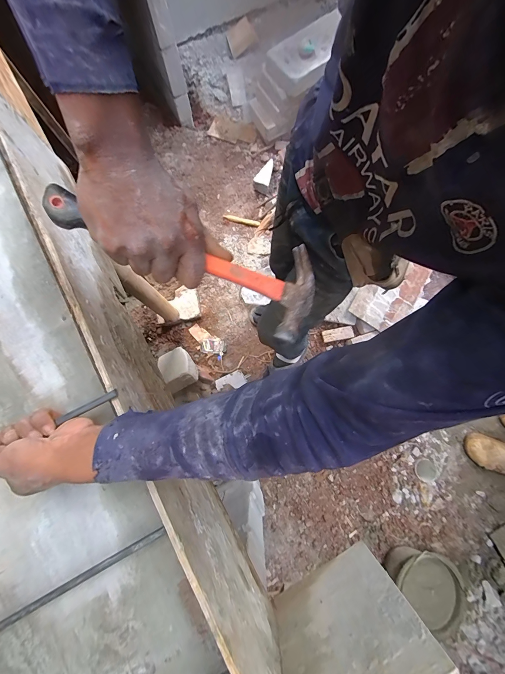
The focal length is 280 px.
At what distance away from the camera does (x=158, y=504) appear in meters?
0.308

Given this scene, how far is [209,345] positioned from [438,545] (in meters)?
1.201

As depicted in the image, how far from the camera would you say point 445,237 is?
238mm

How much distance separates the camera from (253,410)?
0.262m

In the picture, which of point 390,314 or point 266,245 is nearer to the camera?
point 390,314

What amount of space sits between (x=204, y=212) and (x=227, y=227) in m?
0.142

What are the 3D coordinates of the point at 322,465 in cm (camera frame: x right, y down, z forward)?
(5.8, 10.6, 23.2)

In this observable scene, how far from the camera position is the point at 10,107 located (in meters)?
0.513

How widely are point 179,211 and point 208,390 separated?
1.037 metres

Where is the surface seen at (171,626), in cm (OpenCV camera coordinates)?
(-9.2, 32.6, 31.5)

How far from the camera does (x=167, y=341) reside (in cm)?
131.4

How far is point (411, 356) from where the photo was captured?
195 mm

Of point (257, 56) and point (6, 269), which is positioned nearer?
point (6, 269)

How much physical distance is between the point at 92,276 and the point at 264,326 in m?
0.472

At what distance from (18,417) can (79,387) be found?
0.275 feet

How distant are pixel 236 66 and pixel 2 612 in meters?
2.108

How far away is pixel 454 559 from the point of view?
1083 mm

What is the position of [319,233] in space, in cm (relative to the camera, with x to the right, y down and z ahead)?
(13.1, -20.3, 54.5)

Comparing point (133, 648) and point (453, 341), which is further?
point (133, 648)

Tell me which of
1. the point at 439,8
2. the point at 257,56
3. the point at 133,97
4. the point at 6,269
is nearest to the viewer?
the point at 439,8

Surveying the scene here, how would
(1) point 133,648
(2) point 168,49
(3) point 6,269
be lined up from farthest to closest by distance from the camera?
(2) point 168,49
(3) point 6,269
(1) point 133,648

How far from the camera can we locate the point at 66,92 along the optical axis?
198 millimetres

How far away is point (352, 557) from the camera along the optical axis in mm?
478
